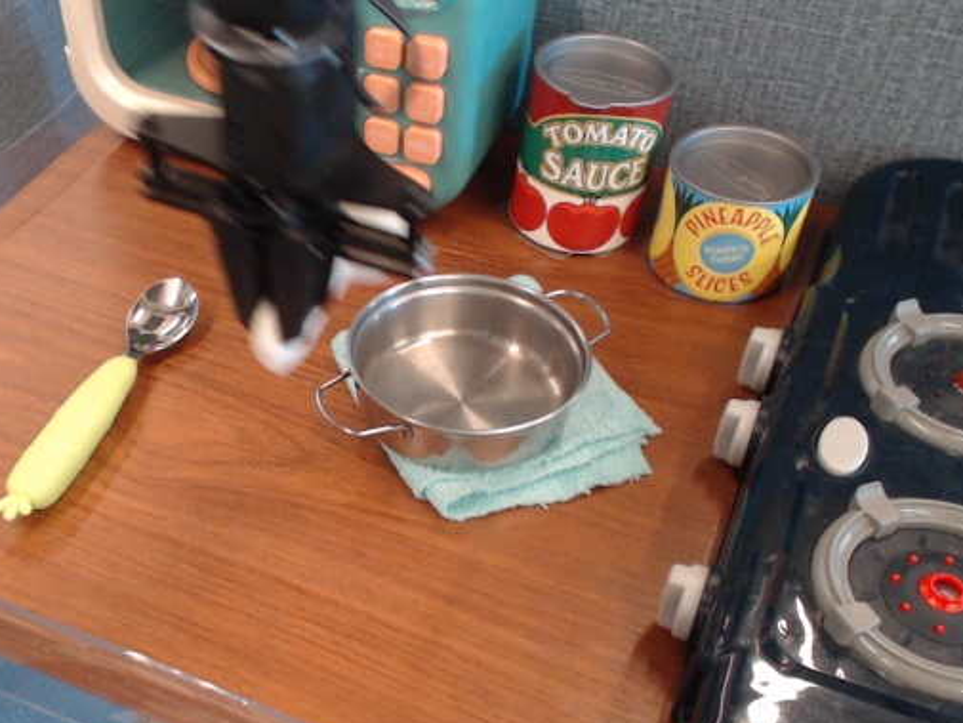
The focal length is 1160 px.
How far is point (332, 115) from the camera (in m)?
0.36
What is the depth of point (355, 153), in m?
0.36
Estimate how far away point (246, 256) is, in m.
0.38
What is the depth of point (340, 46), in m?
0.35
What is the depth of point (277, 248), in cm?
39.9
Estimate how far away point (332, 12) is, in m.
0.33
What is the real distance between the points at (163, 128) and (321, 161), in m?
0.06
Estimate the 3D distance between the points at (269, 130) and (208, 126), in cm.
4.1
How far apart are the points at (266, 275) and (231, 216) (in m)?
0.03
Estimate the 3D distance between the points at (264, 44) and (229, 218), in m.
0.07
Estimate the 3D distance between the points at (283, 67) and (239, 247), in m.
0.07
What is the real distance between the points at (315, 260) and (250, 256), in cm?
2.7
